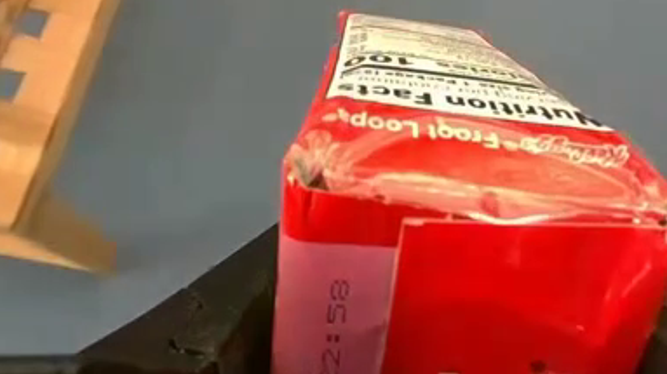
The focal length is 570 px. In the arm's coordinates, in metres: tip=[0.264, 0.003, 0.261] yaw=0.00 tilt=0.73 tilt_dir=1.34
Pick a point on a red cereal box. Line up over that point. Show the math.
Red cereal box: at (483, 221)
Spot straight below the gripper: (410, 241)
Offset right in the image ≈ -0.007 m, ignoring height (the point only appears right of the landing spot because of the viewpoint)
Offset up in the image ≈ -0.007 m, ignoring height (the point only appears above the landing spot because of the viewpoint)
Image right, in the arm's axes = (cos(yaw), sin(yaw)) = (cos(0.00), sin(0.00)) = (1.000, 0.000)
Image up, in the arm's axes = (-sin(yaw), cos(yaw)) = (0.000, 1.000)
Move = offset right × image right + offset up × image up = -0.007 × (1.000, 0.000) + (-0.007) × (0.000, 1.000) = (-0.007, -0.007) m
New position = tip + move = (0.264, 0.003) + (-0.007, -0.007) = (0.257, -0.004) m
Length of the move = √((-0.007)² + (-0.007)²) = 0.010 m
Lined up before the move (within 0.02 m)? 0.010 < 0.02, so yes
